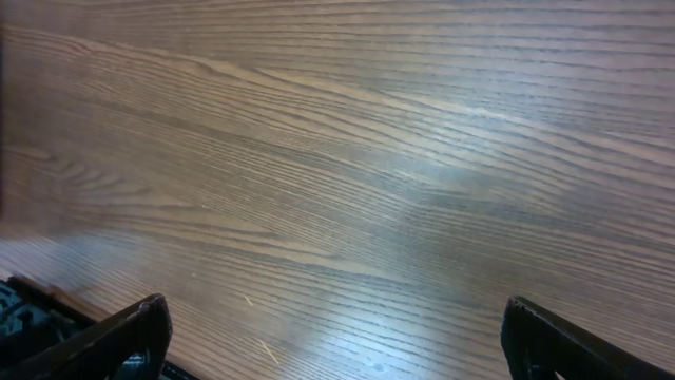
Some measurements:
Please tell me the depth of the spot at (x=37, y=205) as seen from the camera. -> Roughly 49.2 cm.
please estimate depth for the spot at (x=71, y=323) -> Roughly 45.0 cm from the viewpoint.
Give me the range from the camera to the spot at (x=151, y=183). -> The depth is 41.7 cm.
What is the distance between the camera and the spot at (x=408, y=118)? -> Approximately 30.9 cm.
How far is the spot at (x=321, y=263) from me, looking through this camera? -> 34.6 cm or so.
